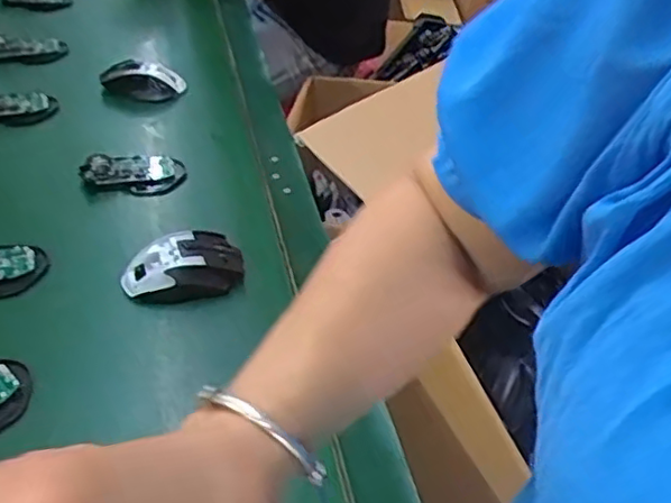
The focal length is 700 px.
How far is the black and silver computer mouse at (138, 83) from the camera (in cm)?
101.5
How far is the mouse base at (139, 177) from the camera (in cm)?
83.2
